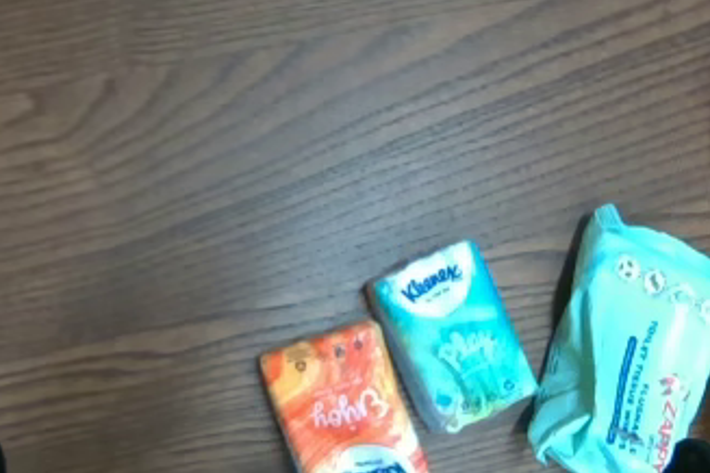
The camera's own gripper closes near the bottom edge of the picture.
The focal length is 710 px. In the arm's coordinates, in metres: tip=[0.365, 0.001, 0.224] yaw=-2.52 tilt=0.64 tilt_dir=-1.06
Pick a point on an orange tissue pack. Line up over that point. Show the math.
Orange tissue pack: at (331, 376)
Going straight down, the gripper lands at: (284, 384)
Gap right in the image ~ 0.020 m
Gap up in the image ~ 0.003 m
Image right, in the arm's axes = (cos(yaw), sin(yaw)) = (cos(-2.52), sin(-2.52)) = (-0.813, -0.582)
Image up, in the arm's axes = (-sin(yaw), cos(yaw)) = (0.582, -0.813)
Move = gap right * image right + gap up * image up = 0.020 * (-0.813, -0.582) + 0.003 * (0.582, -0.813) = (-0.015, -0.014) m
Target = tip + move = (0.365, 0.001) + (-0.015, -0.014) = (0.350, -0.013) m
Length of the move = sqrt((-0.015)**2 + (-0.014)**2) = 0.021 m
Lined up already (within 0.02 m)? 0.021 >= 0.02, so no
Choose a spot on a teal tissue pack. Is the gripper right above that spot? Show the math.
Teal tissue pack: at (437, 302)
Going straight down, the gripper lands at: (284, 384)
Gap right in the image ~ 0.065 m
Gap up in the image ~ 0.034 m
Image right, in the arm's axes = (cos(yaw), sin(yaw)) = (cos(-2.52), sin(-2.52)) = (-0.813, -0.582)
Image up, in the arm's axes = (-sin(yaw), cos(yaw)) = (0.582, -0.813)
Move = gap right * image right + gap up * image up = 0.065 * (-0.813, -0.582) + 0.034 * (0.582, -0.813) = (-0.033, -0.065) m
Target = tip + move = (0.365, 0.001) + (-0.033, -0.065) = (0.332, -0.064) m
Length of the move = sqrt((-0.033)**2 + (-0.065)**2) = 0.073 m
Lined up (within 0.02 m)? 0.073 >= 0.02, so no
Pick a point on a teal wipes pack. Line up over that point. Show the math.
Teal wipes pack: at (635, 346)
Going straight down, the gripper lands at: (284, 384)
Gap right in the image ~ 0.156 m
Gap up in the image ~ 0.017 m
Image right, in the arm's axes = (cos(yaw), sin(yaw)) = (cos(-2.52), sin(-2.52)) = (-0.813, -0.582)
Image up, in the arm's axes = (-sin(yaw), cos(yaw)) = (0.582, -0.813)
Move = gap right * image right + gap up * image up = 0.156 * (-0.813, -0.582) + 0.017 * (0.582, -0.813) = (-0.117, -0.105) m
Target = tip + move = (0.365, 0.001) + (-0.117, -0.105) = (0.248, -0.104) m
Length of the move = sqrt((-0.117)**2 + (-0.105)**2) = 0.157 m
Lined up already (within 0.02 m)? 0.157 >= 0.02, so no
